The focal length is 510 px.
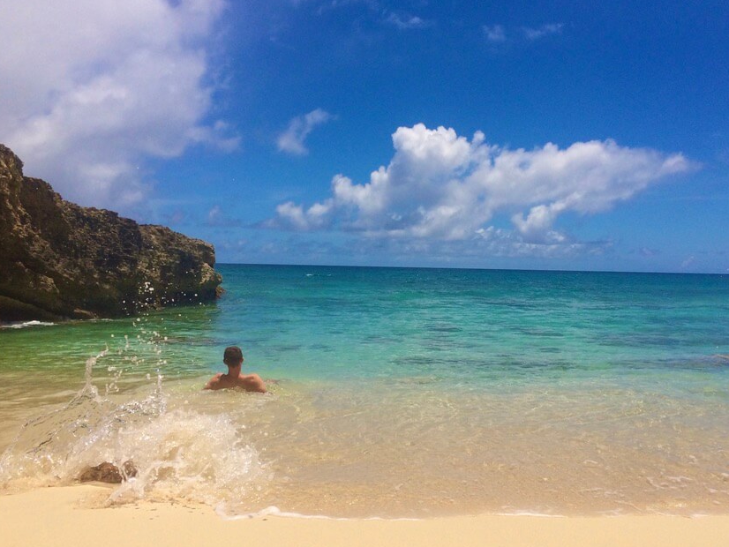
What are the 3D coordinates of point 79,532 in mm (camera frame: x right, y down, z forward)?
(-2055, 1881, 3801)

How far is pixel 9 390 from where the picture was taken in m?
8.86

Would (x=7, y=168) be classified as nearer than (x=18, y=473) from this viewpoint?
No

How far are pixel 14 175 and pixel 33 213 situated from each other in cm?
190

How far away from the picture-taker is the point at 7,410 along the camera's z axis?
7.62m

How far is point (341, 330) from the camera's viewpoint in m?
17.6

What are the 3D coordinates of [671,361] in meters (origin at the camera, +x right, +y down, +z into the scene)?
(7.70, 2.21, 12.33)

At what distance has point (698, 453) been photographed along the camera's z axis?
19.3ft

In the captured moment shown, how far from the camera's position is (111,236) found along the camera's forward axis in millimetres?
23951

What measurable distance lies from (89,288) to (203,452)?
1838cm

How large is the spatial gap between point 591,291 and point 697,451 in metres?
52.6

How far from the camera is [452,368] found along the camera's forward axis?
36.8 ft

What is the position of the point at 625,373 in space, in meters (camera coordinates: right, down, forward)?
(5.67, 2.18, 10.72)

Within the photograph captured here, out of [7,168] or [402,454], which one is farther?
[7,168]

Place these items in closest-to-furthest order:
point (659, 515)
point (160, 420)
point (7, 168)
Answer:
point (659, 515) < point (160, 420) < point (7, 168)

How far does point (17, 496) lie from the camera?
460cm

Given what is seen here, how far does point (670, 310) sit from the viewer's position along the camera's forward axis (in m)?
29.7

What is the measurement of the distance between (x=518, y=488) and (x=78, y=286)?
20.6 metres

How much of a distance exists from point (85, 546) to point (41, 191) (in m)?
20.3

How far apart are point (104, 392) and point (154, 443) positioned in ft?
12.6

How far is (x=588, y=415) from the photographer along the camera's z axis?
7.53 metres

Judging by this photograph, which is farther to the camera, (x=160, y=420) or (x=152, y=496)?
(x=160, y=420)

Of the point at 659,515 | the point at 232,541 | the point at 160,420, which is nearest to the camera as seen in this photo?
the point at 232,541
